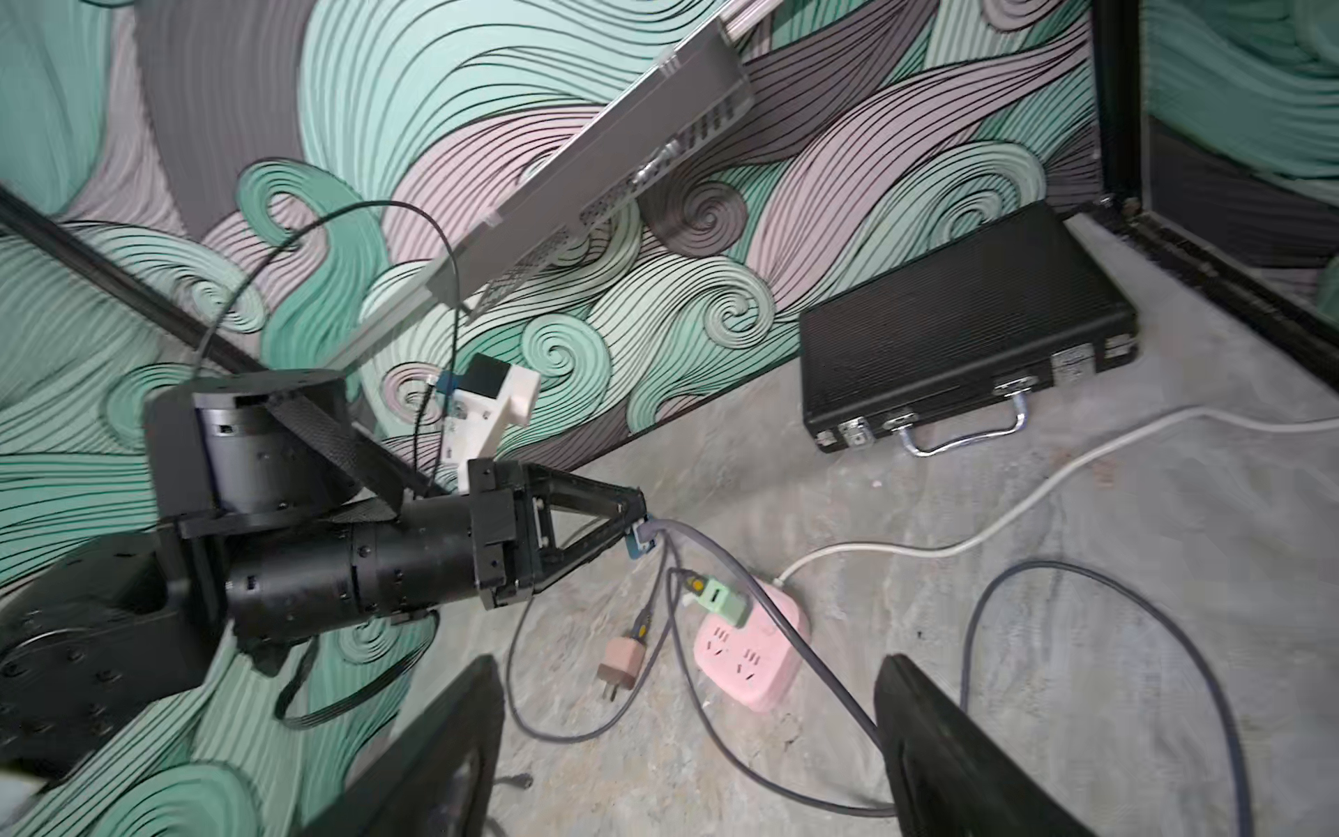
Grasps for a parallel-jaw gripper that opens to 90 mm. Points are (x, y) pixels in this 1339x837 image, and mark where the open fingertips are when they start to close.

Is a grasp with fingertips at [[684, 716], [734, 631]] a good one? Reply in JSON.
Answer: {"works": false, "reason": "finger_hits_object"}

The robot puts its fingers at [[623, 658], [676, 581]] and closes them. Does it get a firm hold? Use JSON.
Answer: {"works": false, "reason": "misses"}

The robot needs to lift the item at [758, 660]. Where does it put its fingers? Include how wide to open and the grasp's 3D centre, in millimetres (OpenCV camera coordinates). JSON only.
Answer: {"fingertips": [[696, 628], [745, 544]], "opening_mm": 89, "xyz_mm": [40, 158, 466]}

